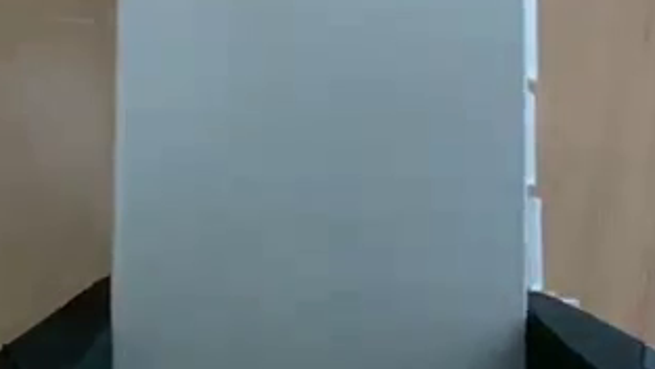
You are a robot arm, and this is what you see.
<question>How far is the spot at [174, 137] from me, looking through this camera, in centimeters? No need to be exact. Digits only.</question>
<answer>7</answer>
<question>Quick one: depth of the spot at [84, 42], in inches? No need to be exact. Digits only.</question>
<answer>5</answer>
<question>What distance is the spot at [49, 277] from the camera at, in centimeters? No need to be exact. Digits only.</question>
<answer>12</answer>
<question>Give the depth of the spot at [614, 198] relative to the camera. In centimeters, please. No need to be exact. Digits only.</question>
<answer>14</answer>
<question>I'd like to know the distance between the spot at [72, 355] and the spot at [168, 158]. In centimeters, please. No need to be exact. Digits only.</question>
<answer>2</answer>
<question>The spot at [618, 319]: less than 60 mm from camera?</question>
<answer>No.</answer>
